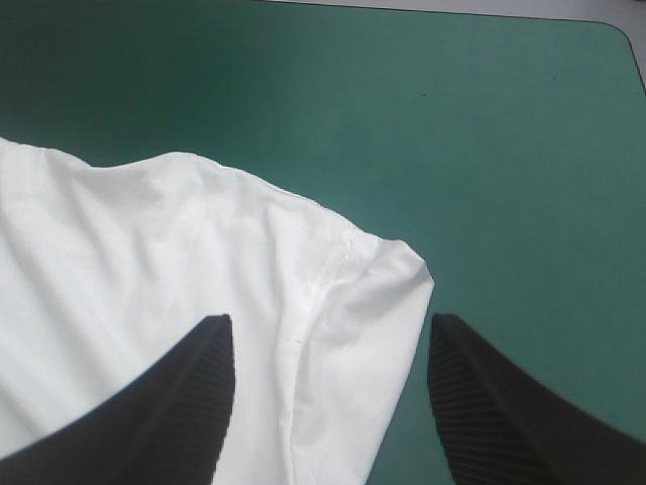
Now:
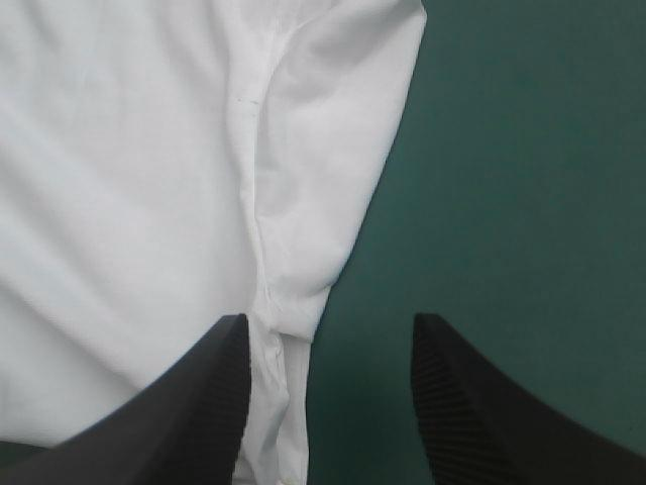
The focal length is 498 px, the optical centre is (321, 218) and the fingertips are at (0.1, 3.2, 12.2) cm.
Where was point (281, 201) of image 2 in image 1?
[312, 432]
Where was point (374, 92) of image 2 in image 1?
[391, 342]
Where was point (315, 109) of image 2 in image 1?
[344, 353]
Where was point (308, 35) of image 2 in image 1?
[344, 297]
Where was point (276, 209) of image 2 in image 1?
[307, 439]
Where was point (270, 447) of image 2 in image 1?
out of view
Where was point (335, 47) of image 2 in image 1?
[363, 306]
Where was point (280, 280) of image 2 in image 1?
out of view
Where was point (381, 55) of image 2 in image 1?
[397, 311]
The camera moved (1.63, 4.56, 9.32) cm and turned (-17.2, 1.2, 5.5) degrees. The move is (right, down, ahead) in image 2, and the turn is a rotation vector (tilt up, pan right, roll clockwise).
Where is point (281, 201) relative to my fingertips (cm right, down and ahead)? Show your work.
Same point in image 1: (312, 432)
Lens distortion: small
Without the rotation = (312, 432) rotated by (17.2, -1.2, -5.5) degrees = (315, 271)
Shift in y = 271 - 201 = 70 px
Pixels from centre = 271 - 218 = 53 px
Depth = (focal length * move down - pixels from centre * move ahead) / shift = (498 * 4.56 - 53 * 9.32) / 70 = (2270.88 - 493.96) / 70 = 1776.92 / 70 = 25.4 cm
Right of the camera = (x - centre x) * depth / focal length = (281 - 321) * 25.4 / 498 = -2.0 cm
Down from the camera = (y - centre y) * depth / focal length = (201 - 218) * 25.4 / 498 = -0.9 cm
Offset = (right, down, depth) - fingertips = (-2.0, -0.9, 25.4) - (0.1, 3.2, 12.2) = (-2.1, -4.1, 13.2) cm
Would closing now pinch that exact spot? no
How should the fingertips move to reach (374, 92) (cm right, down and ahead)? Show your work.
Same point in image 1: (391, 342)
Lens distortion: small
Without the rotation = (391, 342) rotated by (17.2, -1.2, -5.5) degrees = (383, 184)
Shift in y = 184 - 92 = 92 px
Pixels from centre = 184 - 218 = -34 px
Depth = (focal length * move down - pixels from centre * move ahead) / shift = (498 * 4.56 - (-34) * 9.32) / 92 = (2270.88 - (-316.88)) / 92 = 2587.76 / 92 = 28.1 cm
Right of the camera = (x - centre x) * depth / focal length = (374 - 321) * 28.1 / 498 = 3.0 cm
Down from the camera = (y - centre y) * depth / focal length = (92 - 218) * 28.1 / 498 = -7.1 cm
Offset = (right, down, depth) - fingertips = (3.0, -7.1, 28.1) - (0.1, 3.2, 12.2) = (2.9, -10.3, 15.9) cm
Would closing now pinch that exact spot? no
